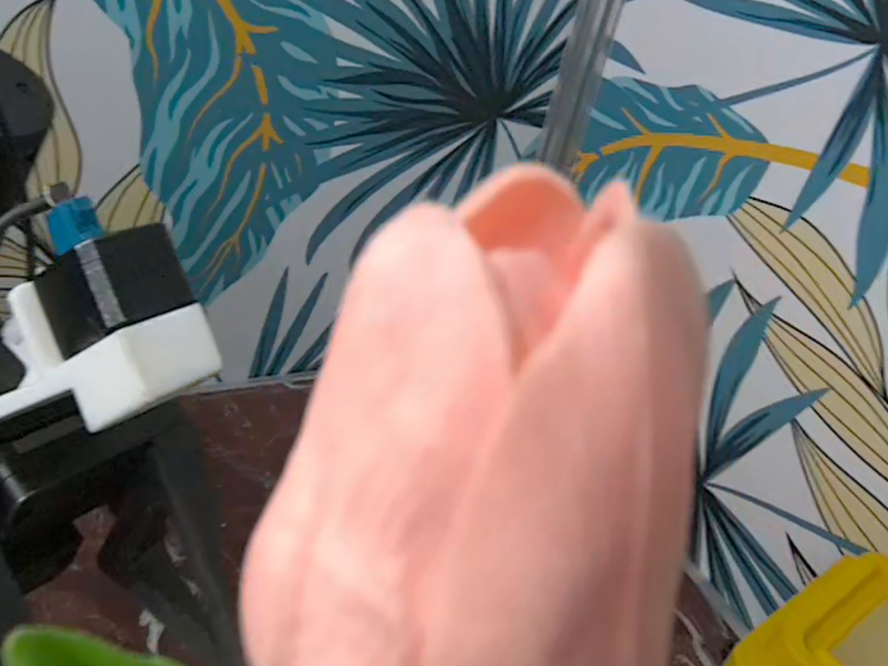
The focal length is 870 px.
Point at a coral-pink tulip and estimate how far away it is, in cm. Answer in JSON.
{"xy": [476, 506], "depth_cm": 5.9}
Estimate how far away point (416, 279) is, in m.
0.07
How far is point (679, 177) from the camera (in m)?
0.85
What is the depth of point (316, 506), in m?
0.07
